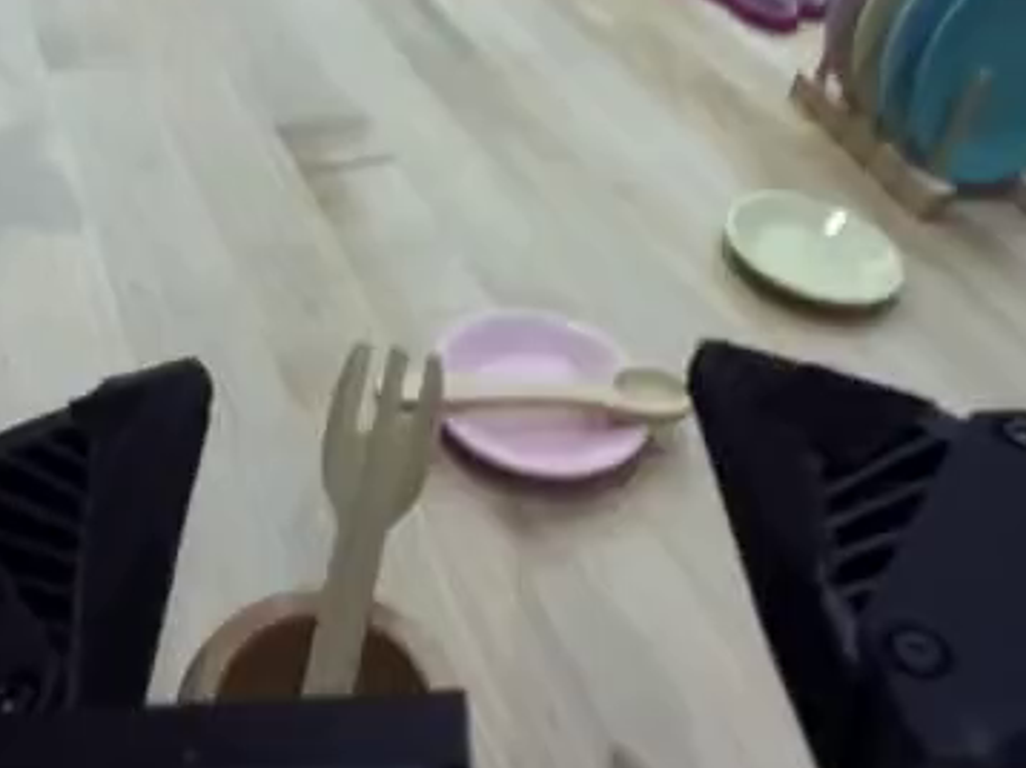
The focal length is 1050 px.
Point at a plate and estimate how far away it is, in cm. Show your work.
Position in the image: (809, 245)
Edge pixels: (725, 222), (903, 278)
Size in pixels = √((903 − 725)² + (278 − 222)²) = 187 px
True size ≈ 7.8 cm
Depth = focal length × true size / size in pixels = 1050 × 7.8 / 187 = 43.8 cm
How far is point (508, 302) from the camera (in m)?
0.414
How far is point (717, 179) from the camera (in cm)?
51.7
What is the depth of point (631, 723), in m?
0.280
